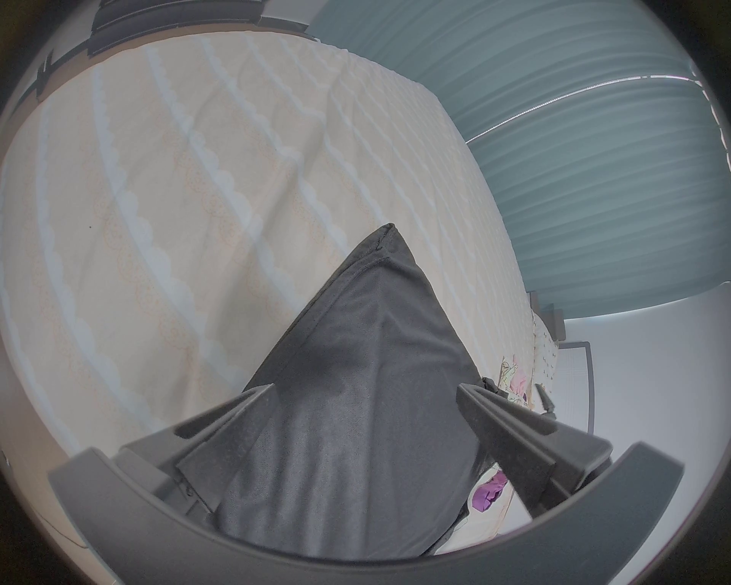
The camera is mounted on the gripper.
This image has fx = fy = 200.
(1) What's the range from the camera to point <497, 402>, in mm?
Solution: Point <497, 402> sits about 68 millimeters away.
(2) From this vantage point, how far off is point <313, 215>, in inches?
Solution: 7.3 inches from the camera.
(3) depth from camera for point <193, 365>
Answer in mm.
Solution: Close to 104 millimeters.
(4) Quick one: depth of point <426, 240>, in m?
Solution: That's 0.311 meters.
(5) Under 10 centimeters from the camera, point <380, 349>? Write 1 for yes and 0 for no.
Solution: 0
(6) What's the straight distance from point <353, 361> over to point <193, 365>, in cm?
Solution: roughly 13.2 centimeters
